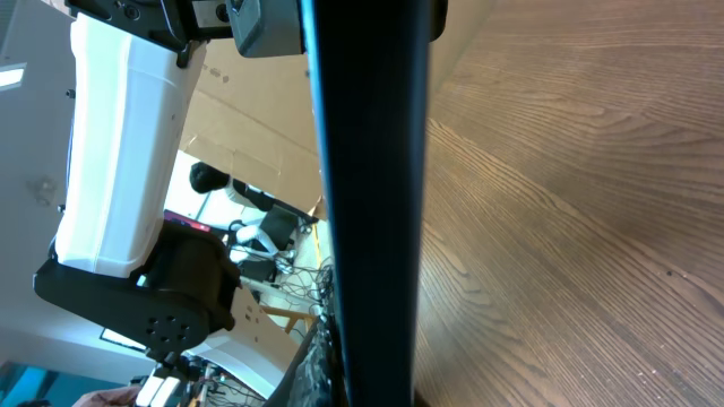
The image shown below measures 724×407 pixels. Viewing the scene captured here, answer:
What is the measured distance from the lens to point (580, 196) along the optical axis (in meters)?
0.446

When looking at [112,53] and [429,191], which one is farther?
[429,191]

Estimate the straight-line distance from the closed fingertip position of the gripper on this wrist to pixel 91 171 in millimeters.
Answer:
232

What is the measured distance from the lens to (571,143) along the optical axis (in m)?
0.493

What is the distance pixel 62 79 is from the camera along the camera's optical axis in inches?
140.73

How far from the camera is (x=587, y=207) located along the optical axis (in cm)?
43.3

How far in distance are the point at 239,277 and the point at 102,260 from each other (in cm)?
11.7

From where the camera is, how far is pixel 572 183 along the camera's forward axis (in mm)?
464

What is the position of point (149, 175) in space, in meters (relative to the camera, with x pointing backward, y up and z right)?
(-0.248, 0.018, -0.142)

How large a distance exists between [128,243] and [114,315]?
6.7 cm

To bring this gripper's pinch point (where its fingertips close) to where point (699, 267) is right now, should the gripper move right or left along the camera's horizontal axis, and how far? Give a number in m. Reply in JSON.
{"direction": "right", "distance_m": 0.298}

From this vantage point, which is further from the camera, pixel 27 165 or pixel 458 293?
pixel 27 165

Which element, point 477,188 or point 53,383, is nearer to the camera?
point 477,188

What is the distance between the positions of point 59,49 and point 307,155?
392.5 cm

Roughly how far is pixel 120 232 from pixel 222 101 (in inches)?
26.81

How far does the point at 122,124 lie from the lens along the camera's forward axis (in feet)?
0.737

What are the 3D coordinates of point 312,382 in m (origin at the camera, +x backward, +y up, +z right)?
(-0.061, -0.030, -0.008)

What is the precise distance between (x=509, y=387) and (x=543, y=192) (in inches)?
9.91

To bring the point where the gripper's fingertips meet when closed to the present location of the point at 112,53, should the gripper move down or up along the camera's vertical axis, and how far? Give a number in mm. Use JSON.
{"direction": "up", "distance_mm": 119}

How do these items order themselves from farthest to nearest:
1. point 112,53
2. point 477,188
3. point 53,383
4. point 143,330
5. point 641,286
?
point 53,383 → point 477,188 → point 641,286 → point 143,330 → point 112,53

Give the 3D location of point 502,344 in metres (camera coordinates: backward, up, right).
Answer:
(-0.451, -0.175, 0.178)

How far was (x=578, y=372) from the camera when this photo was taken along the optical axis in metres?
0.364

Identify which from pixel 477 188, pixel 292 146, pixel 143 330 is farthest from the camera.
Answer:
pixel 292 146

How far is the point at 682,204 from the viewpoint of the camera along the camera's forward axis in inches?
13.74

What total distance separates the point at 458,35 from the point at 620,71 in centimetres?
47.0

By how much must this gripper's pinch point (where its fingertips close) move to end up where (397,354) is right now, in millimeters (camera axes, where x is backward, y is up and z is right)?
(37, 11, 6)

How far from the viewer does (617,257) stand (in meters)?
0.379
